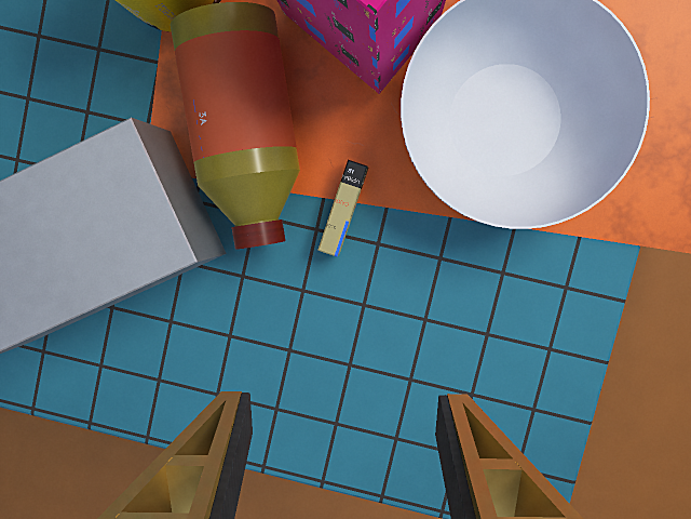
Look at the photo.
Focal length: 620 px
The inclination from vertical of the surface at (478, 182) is 55 deg.
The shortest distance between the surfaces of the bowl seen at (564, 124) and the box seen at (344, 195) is 29 mm.
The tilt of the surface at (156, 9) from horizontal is 90 deg.
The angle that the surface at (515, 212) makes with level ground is 58 deg.
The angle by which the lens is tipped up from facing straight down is 6 deg.
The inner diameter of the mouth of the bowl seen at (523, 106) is 126 mm.
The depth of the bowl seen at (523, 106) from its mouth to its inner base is 52 mm.
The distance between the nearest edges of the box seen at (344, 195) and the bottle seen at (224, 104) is 20 mm.
